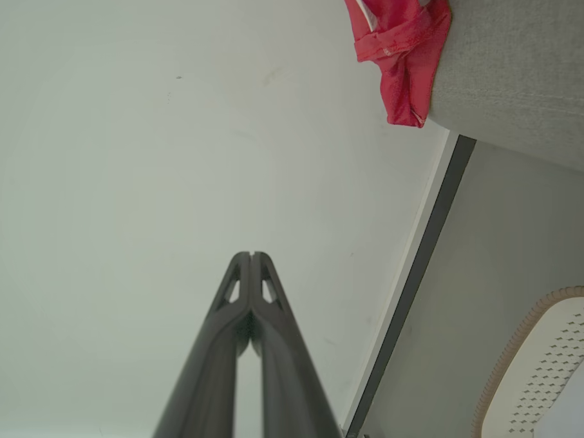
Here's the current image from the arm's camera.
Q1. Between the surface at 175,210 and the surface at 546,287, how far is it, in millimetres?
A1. 677

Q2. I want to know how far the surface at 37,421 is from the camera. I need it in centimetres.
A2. 82.0

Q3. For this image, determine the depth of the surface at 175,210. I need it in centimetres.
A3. 65.0

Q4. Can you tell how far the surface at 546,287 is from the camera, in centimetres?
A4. 52.4

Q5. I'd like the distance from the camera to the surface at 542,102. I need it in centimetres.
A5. 20.7

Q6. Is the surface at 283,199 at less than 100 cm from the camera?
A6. yep

